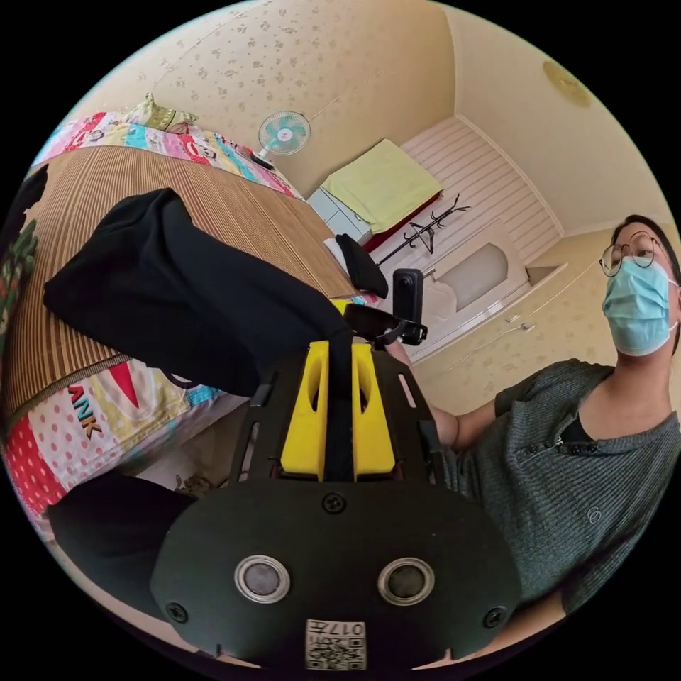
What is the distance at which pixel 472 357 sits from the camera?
1.62 meters

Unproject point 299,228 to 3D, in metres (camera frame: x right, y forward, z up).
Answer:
(-0.284, 1.131, 0.758)

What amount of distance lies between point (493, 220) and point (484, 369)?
2601 mm

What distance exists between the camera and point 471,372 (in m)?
1.48

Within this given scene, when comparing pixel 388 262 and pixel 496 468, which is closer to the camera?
pixel 496 468

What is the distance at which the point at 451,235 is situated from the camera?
8.394ft

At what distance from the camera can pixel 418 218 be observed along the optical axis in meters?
2.66

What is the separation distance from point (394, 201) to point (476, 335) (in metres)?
2.21

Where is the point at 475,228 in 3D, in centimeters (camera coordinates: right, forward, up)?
(203.4, 236.9, 183.2)

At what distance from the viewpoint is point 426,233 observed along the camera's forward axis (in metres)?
2.71

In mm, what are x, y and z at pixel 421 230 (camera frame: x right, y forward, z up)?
(1202, 2650, 1798)

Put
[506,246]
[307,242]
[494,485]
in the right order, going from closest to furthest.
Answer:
1. [494,485]
2. [307,242]
3. [506,246]

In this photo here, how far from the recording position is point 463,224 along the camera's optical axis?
2.42 meters

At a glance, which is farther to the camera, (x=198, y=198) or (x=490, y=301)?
(x=490, y=301)

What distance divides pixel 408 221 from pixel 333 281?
255.2cm

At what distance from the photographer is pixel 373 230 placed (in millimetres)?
2596

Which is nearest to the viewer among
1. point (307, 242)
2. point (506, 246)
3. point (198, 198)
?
point (198, 198)

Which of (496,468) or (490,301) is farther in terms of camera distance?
(490,301)

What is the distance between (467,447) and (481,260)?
3.14 m

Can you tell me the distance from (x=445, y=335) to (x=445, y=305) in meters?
0.48

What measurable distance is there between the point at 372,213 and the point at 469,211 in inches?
60.94

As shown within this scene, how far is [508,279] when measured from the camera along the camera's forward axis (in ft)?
7.80

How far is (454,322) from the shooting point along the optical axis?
291.6 centimetres
